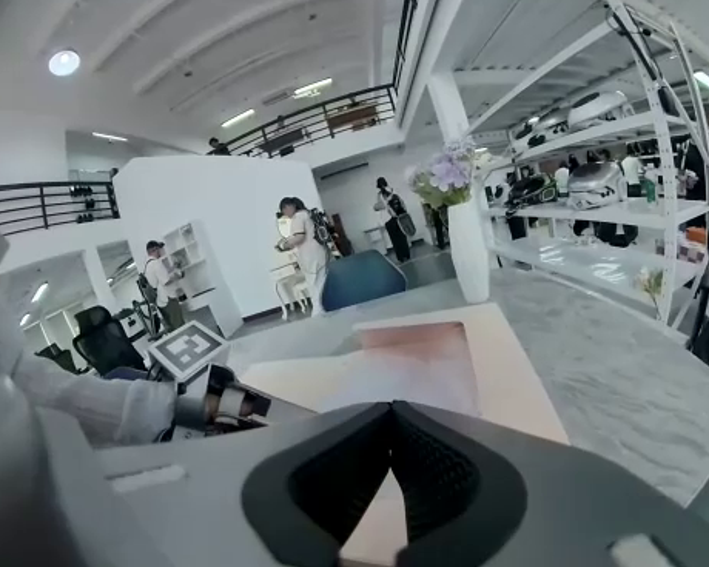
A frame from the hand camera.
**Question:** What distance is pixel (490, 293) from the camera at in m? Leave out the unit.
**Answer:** 0.48

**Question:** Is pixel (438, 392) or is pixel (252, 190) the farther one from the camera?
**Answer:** pixel (252, 190)

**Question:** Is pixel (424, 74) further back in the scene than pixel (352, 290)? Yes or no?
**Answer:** yes

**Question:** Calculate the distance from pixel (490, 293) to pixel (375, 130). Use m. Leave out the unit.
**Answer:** 4.83

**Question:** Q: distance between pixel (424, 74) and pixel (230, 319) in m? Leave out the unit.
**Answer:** 4.41

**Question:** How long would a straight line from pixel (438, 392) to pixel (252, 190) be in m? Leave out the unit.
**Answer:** 3.96

